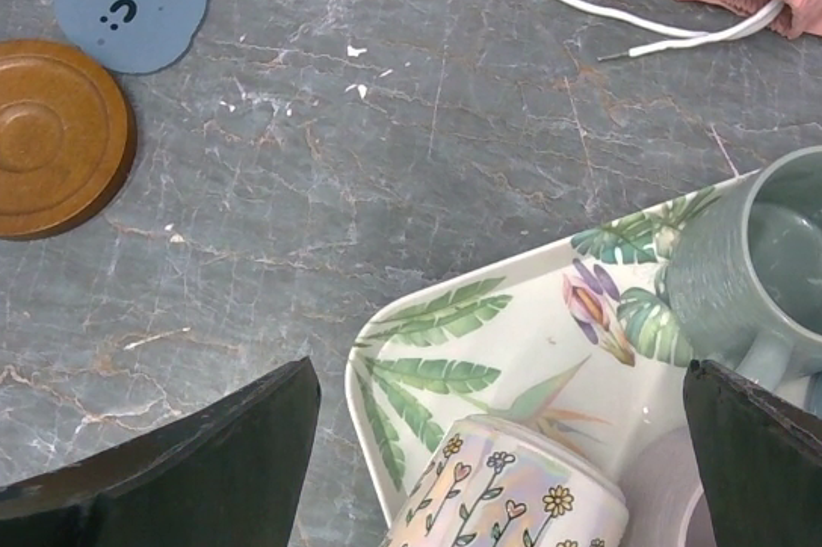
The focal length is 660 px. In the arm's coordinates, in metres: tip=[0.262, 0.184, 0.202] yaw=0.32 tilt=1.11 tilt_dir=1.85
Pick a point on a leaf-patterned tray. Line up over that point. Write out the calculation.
Leaf-patterned tray: at (538, 343)
Spot straight below the gripper: (480, 406)
Offset right in the image ≈ 0.032 m
Offset up in the image ≈ 0.036 m
Image right, in the arm's axes = (cos(yaw), sin(yaw)) = (cos(0.32), sin(0.32)) = (0.949, 0.315)
Image up, in the arm's axes = (-sin(yaw), cos(yaw)) = (-0.315, 0.949)
Move = offset right × image right + offset up × image up = 0.032 × (0.949, 0.315) + 0.036 × (-0.315, 0.949) = (0.019, 0.044) m
Target = tip + move = (0.262, 0.184) + (0.019, 0.044) = (0.281, 0.228) m
Distance to move = √(0.019² + 0.044²) = 0.048 m
Lined up before moving (within 0.02 m)? 0.048 ≥ 0.02, so no
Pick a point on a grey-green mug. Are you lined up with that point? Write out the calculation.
Grey-green mug: at (804, 274)
Spot straight below the gripper: (480, 406)
Offset right in the image ≈ 0.176 m
Offset up in the image ≈ 0.072 m
Image right, in the arm's axes = (cos(yaw), sin(yaw)) = (cos(0.32), sin(0.32)) = (0.949, 0.315)
Image up, in the arm's axes = (-sin(yaw), cos(yaw)) = (-0.315, 0.949)
Move = offset right × image right + offset up × image up = 0.176 × (0.949, 0.315) + 0.072 × (-0.315, 0.949) = (0.144, 0.124) m
Target = tip + move = (0.262, 0.184) + (0.144, 0.124) = (0.406, 0.308) m
Distance to move = √(0.144² + 0.124²) = 0.190 m
Lined up (within 0.02 m)? 0.190 ≥ 0.02, so no
